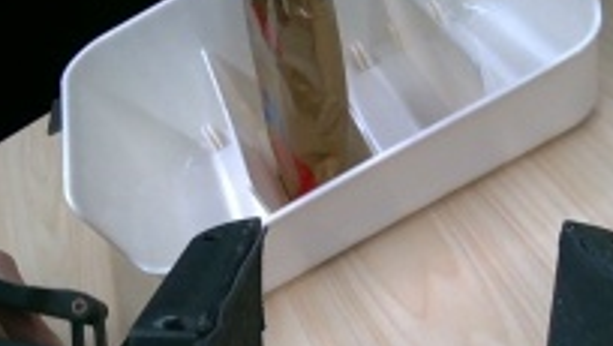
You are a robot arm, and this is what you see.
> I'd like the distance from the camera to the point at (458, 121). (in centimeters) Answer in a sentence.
From the viewpoint of this photo, the point at (458, 121) is 26.2 cm away.
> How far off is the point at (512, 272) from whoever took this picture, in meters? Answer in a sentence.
The estimated depth of the point at (512, 272) from the camera is 0.264 m.
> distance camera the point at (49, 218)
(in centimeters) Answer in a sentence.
The camera is separated from the point at (49, 218) by 43.3 cm.
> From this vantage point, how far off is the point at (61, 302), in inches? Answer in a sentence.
Looking through the camera, the point at (61, 302) is about 8.8 in away.
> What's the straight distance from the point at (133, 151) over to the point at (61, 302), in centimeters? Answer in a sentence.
In the real scene, the point at (133, 151) and the point at (61, 302) are separated by 14.9 cm, point to point.
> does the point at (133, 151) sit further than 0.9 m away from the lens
no
